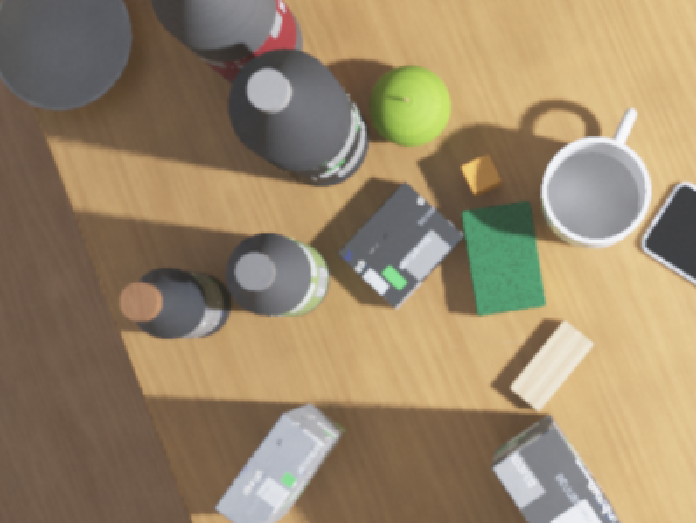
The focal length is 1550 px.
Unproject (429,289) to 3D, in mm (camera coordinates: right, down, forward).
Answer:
(74, 25, 1413)

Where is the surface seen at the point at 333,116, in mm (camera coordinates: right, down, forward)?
(-11, -111, 1188)

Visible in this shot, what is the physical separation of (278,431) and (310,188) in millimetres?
272

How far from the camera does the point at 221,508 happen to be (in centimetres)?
125.3

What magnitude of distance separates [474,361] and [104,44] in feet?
1.491

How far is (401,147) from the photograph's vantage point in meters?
1.421

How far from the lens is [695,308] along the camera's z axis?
1386mm

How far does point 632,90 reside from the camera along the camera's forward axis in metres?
1.400

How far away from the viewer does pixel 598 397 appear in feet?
4.569

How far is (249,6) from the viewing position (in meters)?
1.196

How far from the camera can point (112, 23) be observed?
4.740 ft

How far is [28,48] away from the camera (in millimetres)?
1458

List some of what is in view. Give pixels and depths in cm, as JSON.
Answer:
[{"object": "mug", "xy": [597, 189], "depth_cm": 139.6}, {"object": "bottle", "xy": [277, 275], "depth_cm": 124.6}, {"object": "box", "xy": [555, 490], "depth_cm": 122.1}]
